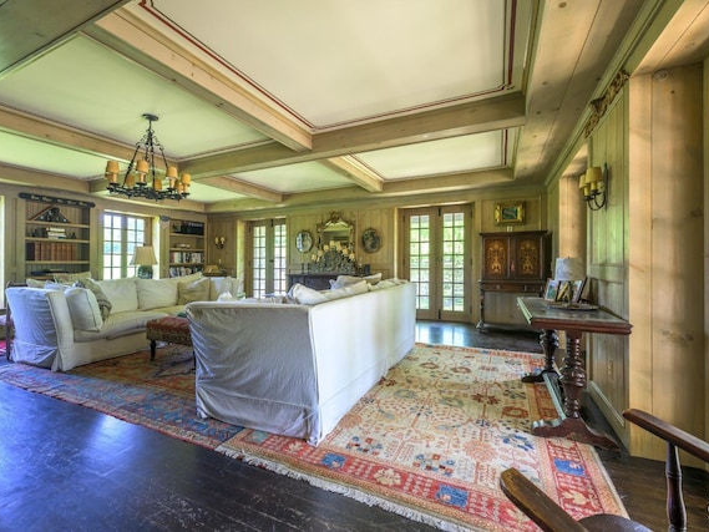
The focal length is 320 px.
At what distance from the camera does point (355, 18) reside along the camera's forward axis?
1939mm

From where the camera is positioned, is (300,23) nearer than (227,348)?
Yes

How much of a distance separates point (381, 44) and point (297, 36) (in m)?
0.56

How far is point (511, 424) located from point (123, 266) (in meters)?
7.41

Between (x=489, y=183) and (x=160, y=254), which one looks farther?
(x=160, y=254)

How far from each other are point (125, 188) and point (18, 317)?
1.98 metres

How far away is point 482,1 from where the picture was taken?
6.04ft

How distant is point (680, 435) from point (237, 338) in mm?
2246

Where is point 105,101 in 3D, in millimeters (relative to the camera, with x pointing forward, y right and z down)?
(2929, -2249, -1484)

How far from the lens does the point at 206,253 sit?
8.37 metres

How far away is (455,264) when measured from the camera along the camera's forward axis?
20.1 feet

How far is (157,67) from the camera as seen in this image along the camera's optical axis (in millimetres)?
2182

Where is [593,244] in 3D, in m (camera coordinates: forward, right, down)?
(2.69, 1.99, -0.18)

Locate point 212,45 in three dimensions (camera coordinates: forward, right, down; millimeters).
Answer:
(2185, -957, -1485)

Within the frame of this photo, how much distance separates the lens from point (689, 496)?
158 centimetres

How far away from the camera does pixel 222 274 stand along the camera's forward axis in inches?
322

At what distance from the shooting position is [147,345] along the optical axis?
167 inches

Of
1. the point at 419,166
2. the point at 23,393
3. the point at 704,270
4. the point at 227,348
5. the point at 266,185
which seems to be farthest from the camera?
the point at 266,185

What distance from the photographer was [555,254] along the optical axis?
4.35 metres

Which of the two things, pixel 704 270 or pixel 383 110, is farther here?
pixel 383 110

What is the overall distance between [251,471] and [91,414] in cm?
155

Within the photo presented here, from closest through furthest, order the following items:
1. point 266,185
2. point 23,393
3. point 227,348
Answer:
point 227,348 → point 23,393 → point 266,185

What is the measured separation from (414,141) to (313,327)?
2.27 metres
